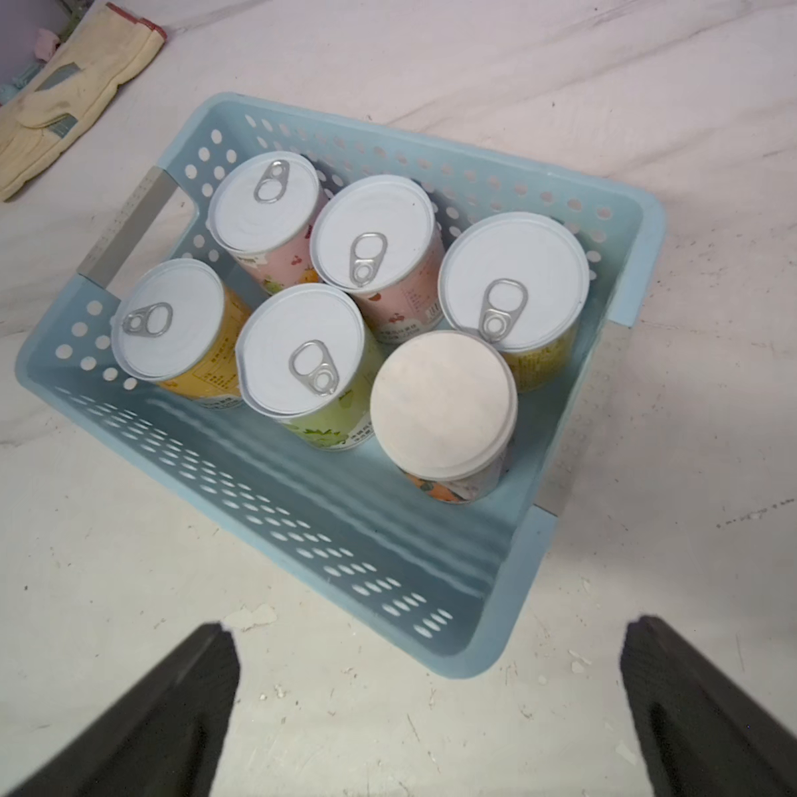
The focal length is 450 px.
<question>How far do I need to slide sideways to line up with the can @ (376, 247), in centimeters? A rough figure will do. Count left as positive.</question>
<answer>3</answer>
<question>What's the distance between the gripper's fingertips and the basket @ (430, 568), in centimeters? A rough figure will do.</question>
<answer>16</answer>
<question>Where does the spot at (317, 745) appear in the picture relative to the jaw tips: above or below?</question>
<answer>Below.</answer>
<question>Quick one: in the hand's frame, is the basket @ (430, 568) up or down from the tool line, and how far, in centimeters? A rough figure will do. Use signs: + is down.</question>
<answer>11</answer>
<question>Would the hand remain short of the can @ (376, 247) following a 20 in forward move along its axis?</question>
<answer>No.</answer>
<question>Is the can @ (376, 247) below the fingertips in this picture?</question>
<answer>No.</answer>
